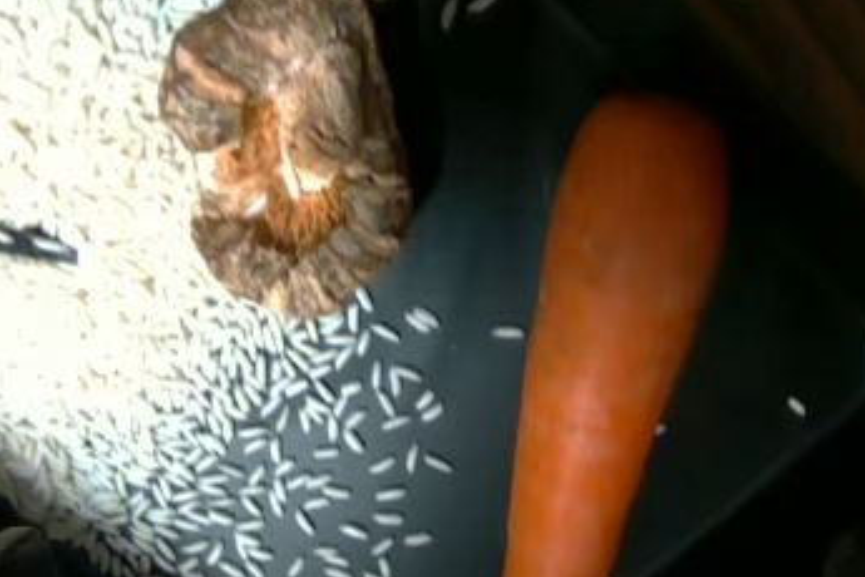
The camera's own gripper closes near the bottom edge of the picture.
[request] how far in front of the tool tip is the black tray at x=738, y=405, along the approach
Use cm. Round it.
[reply] about 8 centimeters
[request] The gripper needs to line up with the black tray at x=738, y=405; what side-to-side move does that take (cm)? Round it.
[reply] 7 centimeters to the right
